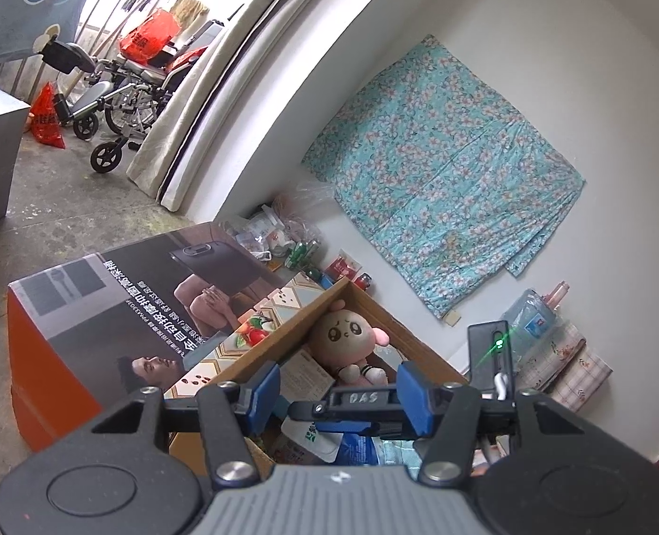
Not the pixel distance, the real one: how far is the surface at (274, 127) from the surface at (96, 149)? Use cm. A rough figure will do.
Close to 93 cm.

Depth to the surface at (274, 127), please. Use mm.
I'd estimate 1512 mm.

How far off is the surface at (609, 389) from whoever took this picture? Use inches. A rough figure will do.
The camera is 65 in from the surface at (609, 389).

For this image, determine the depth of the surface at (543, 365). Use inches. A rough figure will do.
Estimated at 66 in.

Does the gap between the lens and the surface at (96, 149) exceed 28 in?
Yes

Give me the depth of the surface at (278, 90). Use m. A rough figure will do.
It's 1.44 m away.

